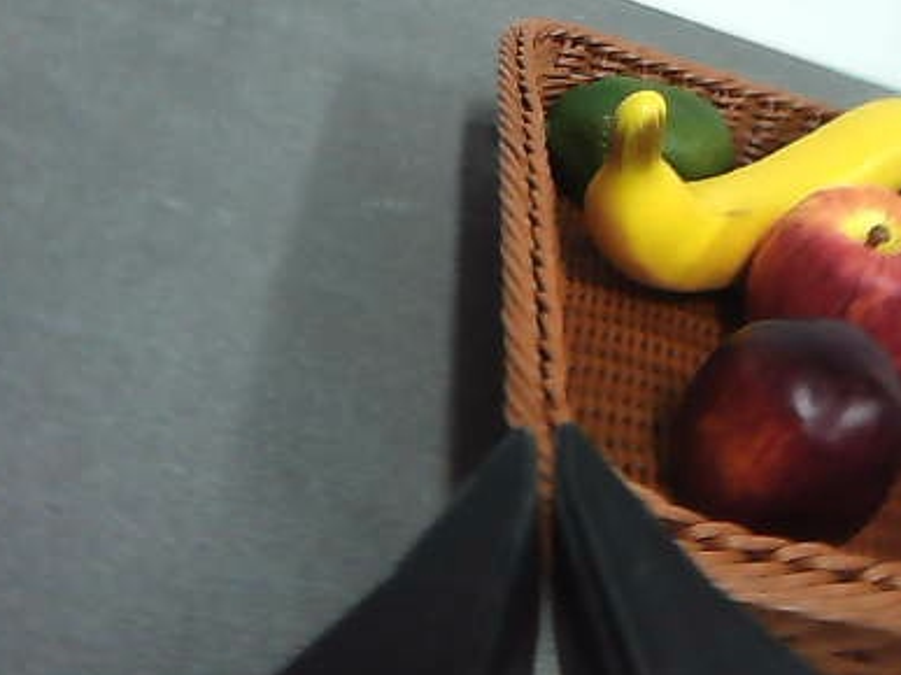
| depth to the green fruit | 41.2 cm. |
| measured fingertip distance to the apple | 23.9 cm. |
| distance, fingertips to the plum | 17.0 cm. |
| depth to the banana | 38.6 cm. |
